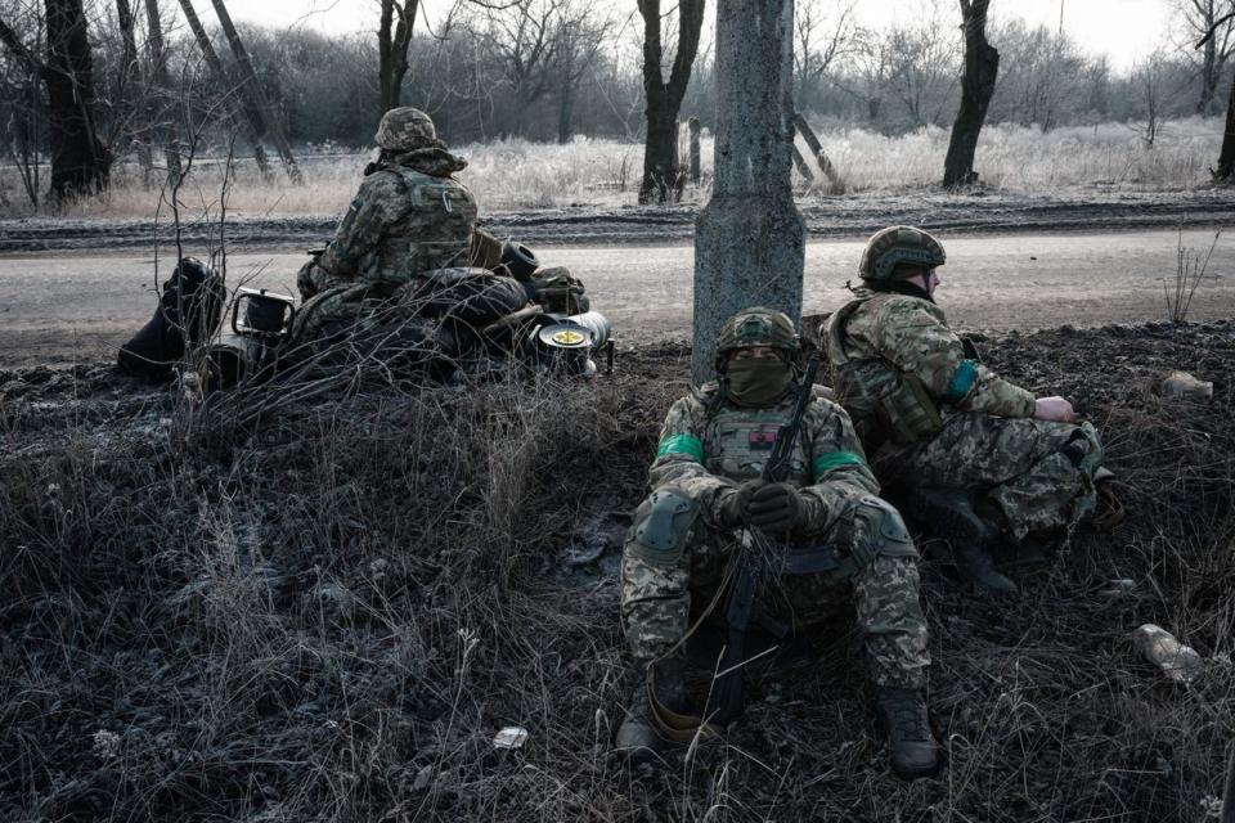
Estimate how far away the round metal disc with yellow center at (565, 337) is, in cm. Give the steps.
Opposite edges: (537, 336), (592, 336)
True size ≈ 27.7 cm
Apparent size = 592 - 537 = 55 px
Focal length ≈ 930 px
Depth = focal length * true size / apparent size = 930 * 27.7 / 55 = 468.4 cm
